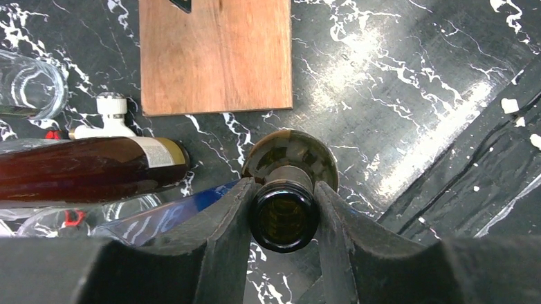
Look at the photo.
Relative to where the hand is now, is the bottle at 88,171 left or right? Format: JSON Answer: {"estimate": "left"}
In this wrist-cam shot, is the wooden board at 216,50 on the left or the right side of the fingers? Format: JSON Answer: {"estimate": "left"}
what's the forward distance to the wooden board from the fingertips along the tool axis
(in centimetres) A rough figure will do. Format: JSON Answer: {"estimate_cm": 29}
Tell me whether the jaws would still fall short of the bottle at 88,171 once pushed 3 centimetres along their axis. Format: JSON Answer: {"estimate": true}
